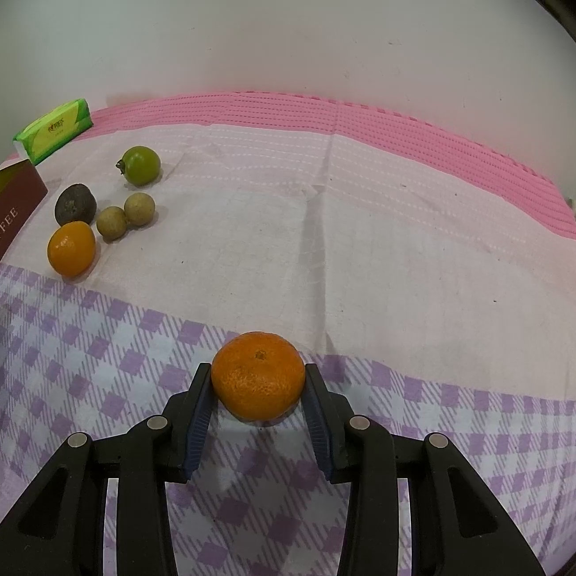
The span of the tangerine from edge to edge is 0.038 m.
